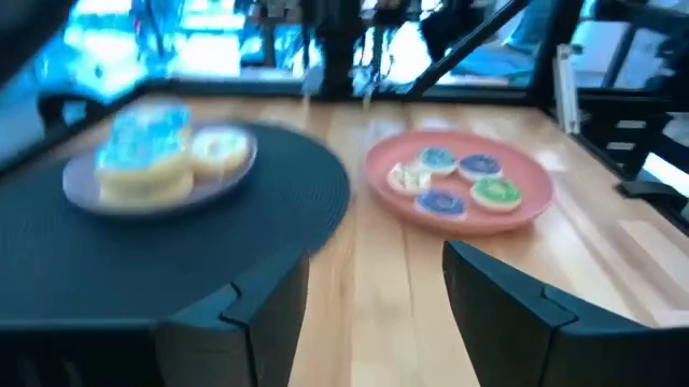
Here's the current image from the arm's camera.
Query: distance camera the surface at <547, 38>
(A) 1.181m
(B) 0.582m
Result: B
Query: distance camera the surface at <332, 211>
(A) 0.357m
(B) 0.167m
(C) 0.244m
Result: A
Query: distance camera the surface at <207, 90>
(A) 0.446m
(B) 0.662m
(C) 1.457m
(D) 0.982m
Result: B
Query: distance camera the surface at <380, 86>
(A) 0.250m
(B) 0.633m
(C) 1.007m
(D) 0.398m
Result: B
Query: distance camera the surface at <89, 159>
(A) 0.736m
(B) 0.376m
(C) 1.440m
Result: B
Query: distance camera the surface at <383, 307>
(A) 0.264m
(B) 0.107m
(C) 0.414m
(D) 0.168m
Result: A
